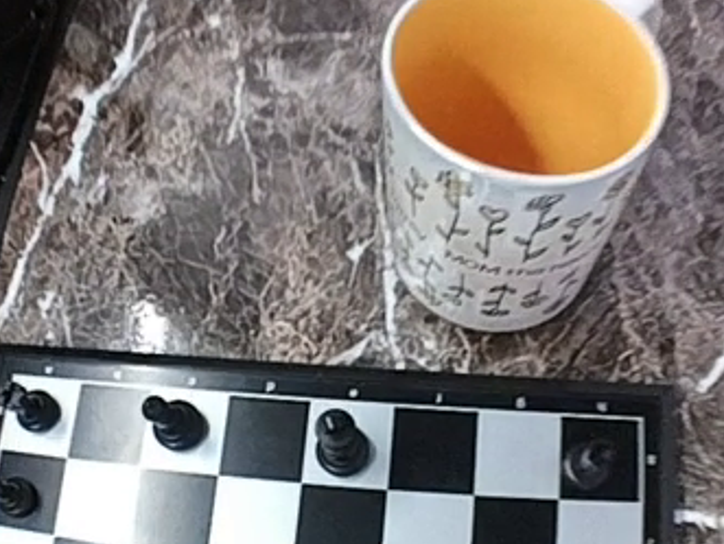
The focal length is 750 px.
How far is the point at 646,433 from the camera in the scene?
0.267 meters

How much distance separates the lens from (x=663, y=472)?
0.853ft

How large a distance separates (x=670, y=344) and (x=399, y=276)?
4.70 inches

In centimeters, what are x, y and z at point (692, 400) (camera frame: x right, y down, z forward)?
(13.7, 5.1, 28.7)

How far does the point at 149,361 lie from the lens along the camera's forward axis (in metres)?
0.289

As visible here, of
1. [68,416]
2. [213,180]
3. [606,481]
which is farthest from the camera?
[213,180]

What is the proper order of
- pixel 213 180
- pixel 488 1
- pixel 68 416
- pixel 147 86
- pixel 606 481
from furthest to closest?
pixel 147 86 → pixel 213 180 → pixel 68 416 → pixel 606 481 → pixel 488 1

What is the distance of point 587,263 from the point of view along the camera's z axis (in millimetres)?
258

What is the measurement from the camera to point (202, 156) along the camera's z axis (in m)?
0.350

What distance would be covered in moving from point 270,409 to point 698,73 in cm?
27.7

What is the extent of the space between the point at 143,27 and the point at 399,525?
297 mm

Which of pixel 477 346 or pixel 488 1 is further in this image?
pixel 477 346

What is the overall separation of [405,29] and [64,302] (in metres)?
0.196

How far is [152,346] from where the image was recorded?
30.9 cm

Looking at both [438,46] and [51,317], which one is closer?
[438,46]

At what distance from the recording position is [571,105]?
0.847 ft

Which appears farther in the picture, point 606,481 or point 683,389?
point 683,389

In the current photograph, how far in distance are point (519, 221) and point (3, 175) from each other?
0.273m

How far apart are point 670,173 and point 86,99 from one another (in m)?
0.296

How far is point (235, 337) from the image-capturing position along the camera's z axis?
30.9cm

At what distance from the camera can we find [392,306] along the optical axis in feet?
1.023

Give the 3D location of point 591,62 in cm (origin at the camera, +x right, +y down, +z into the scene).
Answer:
(7.8, -7.1, 24.0)

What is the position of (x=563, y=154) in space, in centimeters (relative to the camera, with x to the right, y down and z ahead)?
(7.6, -4.5, 27.5)
